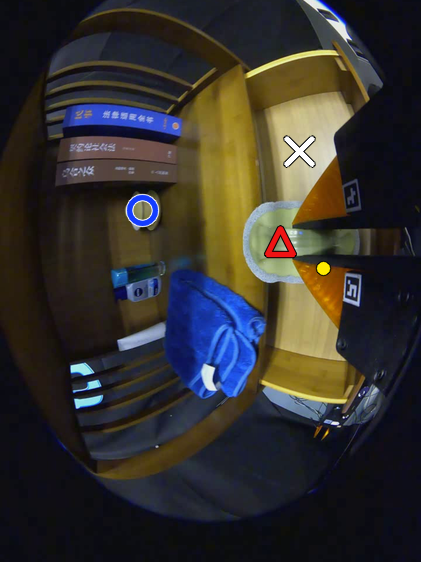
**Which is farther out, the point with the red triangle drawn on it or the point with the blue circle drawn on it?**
The point with the blue circle drawn on it.

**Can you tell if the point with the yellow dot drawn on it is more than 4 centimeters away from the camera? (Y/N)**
Y.

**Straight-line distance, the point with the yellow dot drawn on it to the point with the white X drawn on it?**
25.7 centimeters.

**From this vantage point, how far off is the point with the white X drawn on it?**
22.4 centimeters.

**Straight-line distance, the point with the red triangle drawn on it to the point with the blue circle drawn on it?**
31.3 centimeters.

